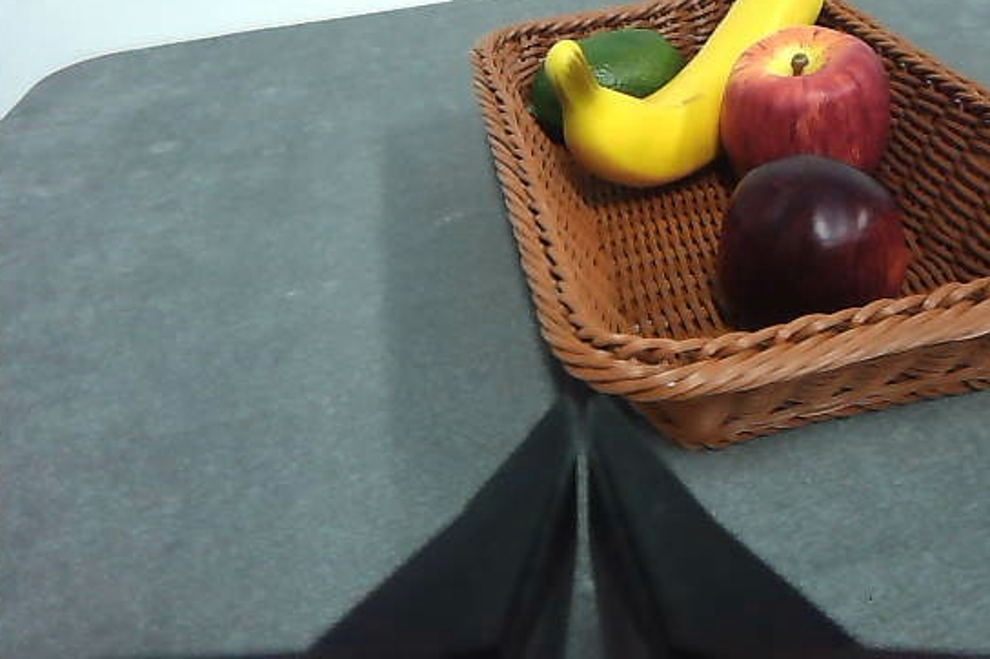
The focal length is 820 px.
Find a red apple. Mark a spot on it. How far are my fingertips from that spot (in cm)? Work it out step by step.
Where the fingertips would meet: at (589, 421), depth ≈ 12.3 cm
Red apple: at (805, 95), depth ≈ 32.4 cm
Forward = object depth - fingertip depth = 32.4 - 12.3 = 20.1 cm
Right of the fingertips ≈ 8.6 cm
Down from the fingertips ≈ -8.0 cm
Total distance = √(forward² + right² + down²) = √(20.1² + 8.6² + (-8.0)²) = 23.3 cm
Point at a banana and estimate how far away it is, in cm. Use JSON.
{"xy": [686, 86], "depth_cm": 38.4}
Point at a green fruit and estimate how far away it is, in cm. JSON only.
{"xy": [626, 64], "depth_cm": 40.6}
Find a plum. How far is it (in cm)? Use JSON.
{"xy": [812, 243], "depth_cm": 26.1}
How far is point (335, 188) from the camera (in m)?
0.445
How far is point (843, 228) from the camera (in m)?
0.261
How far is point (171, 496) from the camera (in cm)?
27.3
